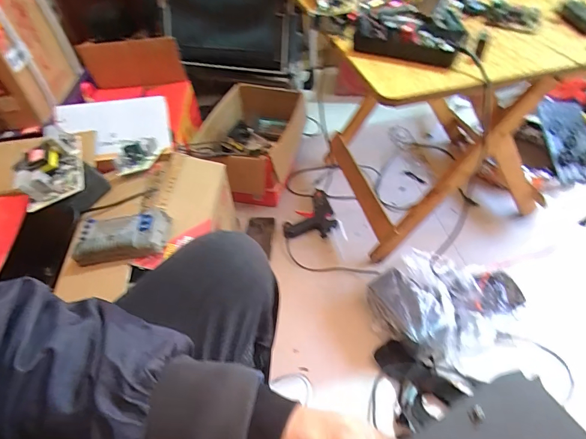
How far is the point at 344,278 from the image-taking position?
969 millimetres

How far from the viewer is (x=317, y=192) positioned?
118.6 centimetres

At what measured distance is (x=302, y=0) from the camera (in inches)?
32.59

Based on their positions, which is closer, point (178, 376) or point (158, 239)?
point (178, 376)

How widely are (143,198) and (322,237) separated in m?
0.50

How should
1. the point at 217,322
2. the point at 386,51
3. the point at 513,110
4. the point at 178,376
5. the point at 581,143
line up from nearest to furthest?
the point at 178,376 < the point at 217,322 < the point at 386,51 < the point at 513,110 < the point at 581,143

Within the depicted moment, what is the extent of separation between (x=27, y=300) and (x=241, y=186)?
0.82 meters

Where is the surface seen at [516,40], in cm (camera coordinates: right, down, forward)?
(38.8, -31.1, 62.5)

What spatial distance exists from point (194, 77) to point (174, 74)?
0.27 m

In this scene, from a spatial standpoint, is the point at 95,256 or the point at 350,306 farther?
the point at 350,306

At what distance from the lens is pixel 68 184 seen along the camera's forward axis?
2.388ft

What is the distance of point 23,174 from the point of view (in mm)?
706

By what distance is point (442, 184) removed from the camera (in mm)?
836

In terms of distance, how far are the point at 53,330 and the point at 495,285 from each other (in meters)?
0.89

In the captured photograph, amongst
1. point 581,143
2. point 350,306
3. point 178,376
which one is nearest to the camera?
point 178,376

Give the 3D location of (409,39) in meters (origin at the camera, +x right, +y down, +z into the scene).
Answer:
(0.187, -0.290, 0.587)

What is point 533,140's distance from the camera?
1247mm

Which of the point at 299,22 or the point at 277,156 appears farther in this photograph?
the point at 277,156

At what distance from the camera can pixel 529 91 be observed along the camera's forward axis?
693 millimetres

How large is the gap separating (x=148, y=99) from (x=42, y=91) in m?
0.25

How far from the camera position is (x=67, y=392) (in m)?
0.27

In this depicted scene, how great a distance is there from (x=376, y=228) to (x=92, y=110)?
766mm

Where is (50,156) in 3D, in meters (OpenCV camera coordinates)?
(-0.471, -0.122, 0.747)
